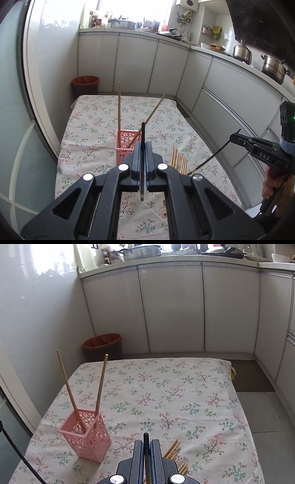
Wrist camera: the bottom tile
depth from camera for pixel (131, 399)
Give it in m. ~0.510 metres
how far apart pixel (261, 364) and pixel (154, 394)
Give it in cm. ~98.8 centimetres
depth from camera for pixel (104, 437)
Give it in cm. ~35.5 centimetres
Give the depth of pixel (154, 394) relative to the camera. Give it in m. ~0.515 metres
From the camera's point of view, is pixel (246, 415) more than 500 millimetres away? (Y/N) Y
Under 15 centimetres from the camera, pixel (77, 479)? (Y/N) N
